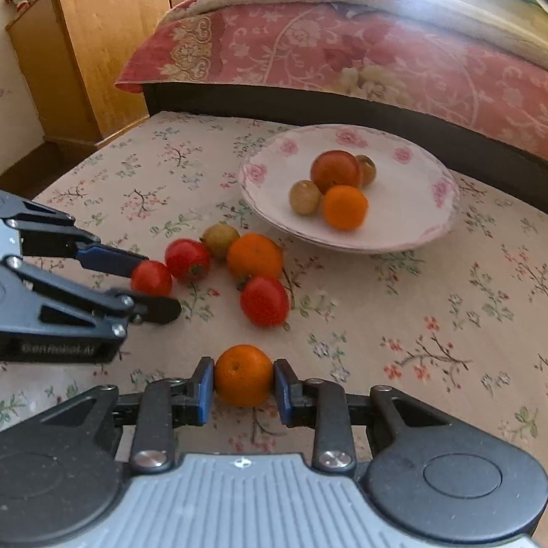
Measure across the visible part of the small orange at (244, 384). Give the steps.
Actual size ≈ 2.8 cm
Opposite edges: (244, 344), (244, 407)
Size in pixels = 407 - 344 = 63 px
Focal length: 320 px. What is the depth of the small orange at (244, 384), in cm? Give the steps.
Depth = focal length × actual size / size in pixels = 320 × 2.8 / 63 = 14.2 cm
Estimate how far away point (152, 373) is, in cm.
18.0
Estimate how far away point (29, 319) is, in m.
0.098
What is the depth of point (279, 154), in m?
0.272
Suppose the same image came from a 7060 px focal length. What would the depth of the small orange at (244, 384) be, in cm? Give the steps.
Depth = focal length × actual size / size in pixels = 7060 × 2.8 / 63 = 313.8 cm
